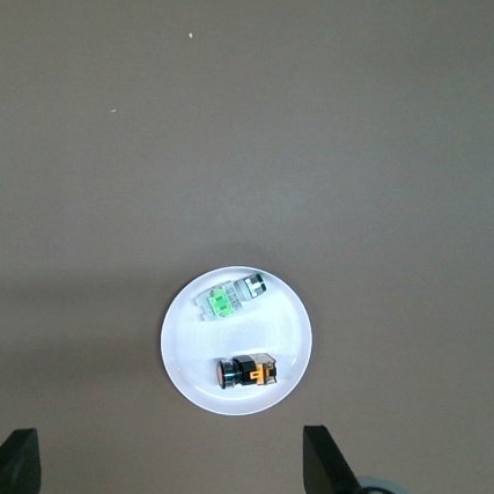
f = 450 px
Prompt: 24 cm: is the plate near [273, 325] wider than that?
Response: Nope.

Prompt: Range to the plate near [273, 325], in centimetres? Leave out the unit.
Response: 56.0

